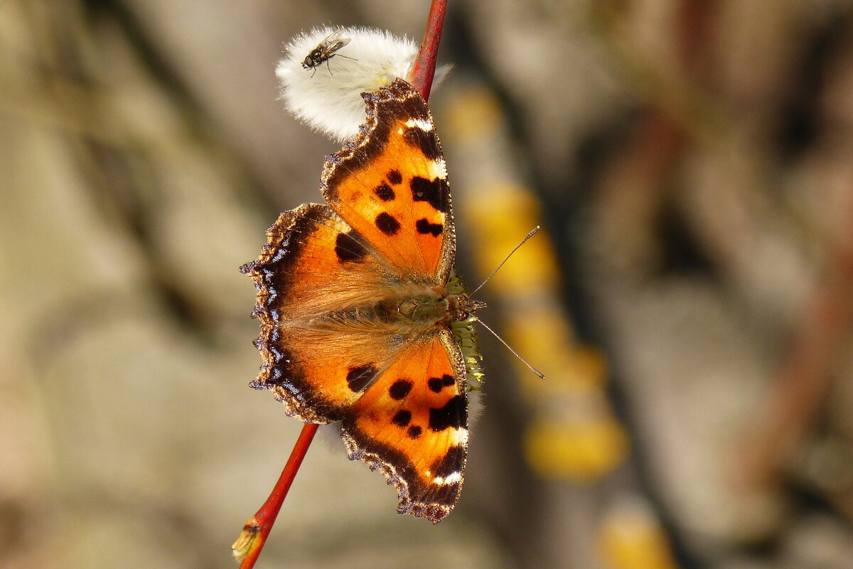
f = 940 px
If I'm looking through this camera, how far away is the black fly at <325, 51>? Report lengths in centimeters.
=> 12.0
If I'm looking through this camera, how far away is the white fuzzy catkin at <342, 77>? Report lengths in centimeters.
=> 12.2
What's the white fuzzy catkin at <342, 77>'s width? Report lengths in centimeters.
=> 1.4
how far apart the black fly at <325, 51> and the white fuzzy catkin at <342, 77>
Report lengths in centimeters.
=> 0.4
